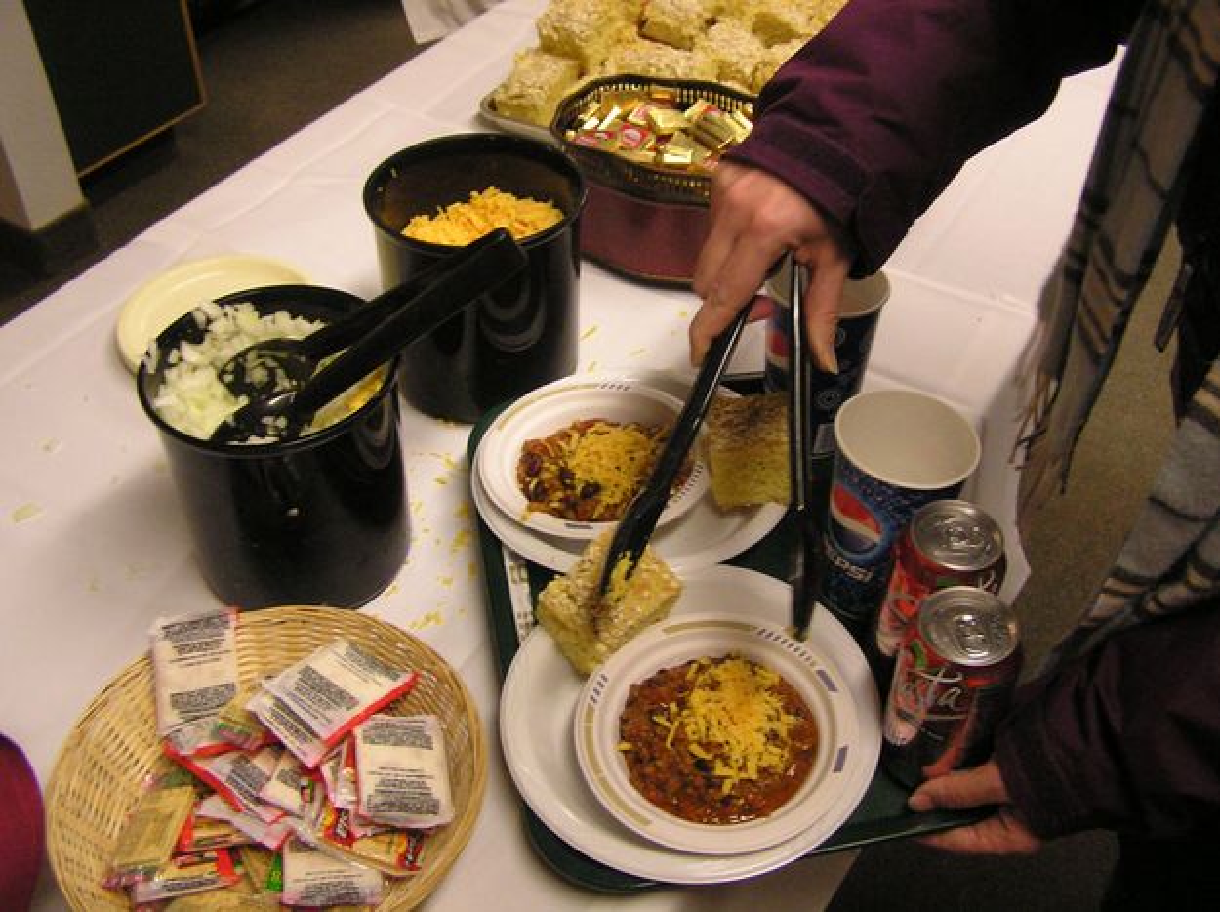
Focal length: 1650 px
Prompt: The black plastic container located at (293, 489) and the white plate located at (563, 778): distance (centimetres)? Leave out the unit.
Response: 23.5

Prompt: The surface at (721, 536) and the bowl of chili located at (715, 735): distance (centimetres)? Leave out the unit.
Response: 18.4

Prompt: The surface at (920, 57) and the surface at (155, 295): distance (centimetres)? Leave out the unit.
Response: 61.1

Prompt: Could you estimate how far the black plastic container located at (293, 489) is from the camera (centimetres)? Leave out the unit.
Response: 99.0

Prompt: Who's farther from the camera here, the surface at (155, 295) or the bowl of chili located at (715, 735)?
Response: surface at (155, 295)

